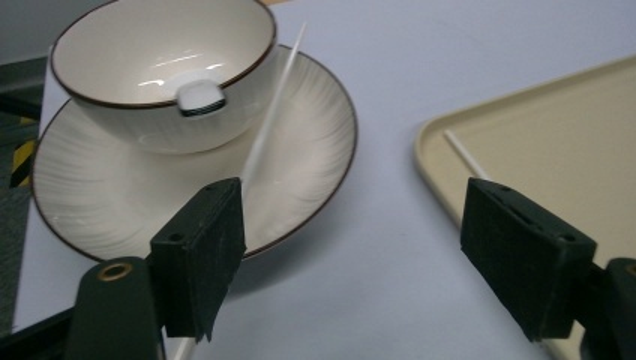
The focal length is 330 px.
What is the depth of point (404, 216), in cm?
19.3
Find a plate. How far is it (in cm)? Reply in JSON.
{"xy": [111, 189], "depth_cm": 19.3}
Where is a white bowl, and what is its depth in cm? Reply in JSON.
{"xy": [158, 60], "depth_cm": 21.1}
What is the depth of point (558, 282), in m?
0.066
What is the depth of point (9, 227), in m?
0.894
